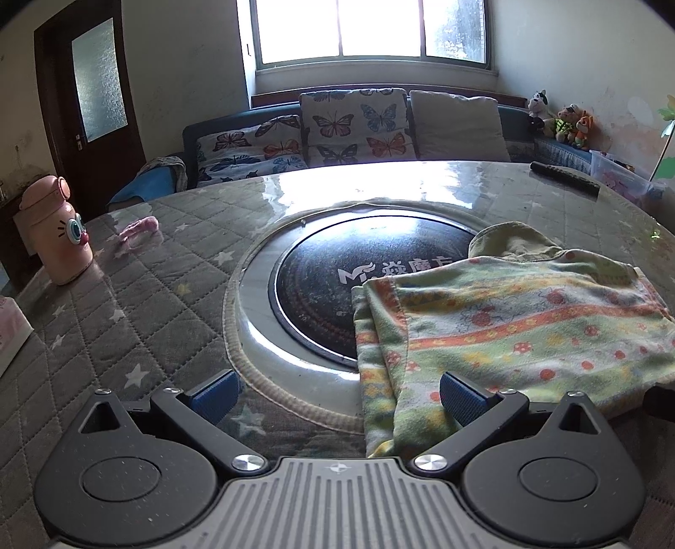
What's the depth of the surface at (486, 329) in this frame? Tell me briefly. Looks like 196 millimetres.
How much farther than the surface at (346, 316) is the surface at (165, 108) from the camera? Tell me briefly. The gap is 1243 millimetres.
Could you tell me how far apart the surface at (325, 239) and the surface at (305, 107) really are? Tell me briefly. I'd say 1539 millimetres.
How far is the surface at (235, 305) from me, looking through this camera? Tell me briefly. Around 260 millimetres.
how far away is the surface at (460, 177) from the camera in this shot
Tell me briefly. About 479 millimetres from the camera.
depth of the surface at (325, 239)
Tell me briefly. Roughly 339 millimetres.
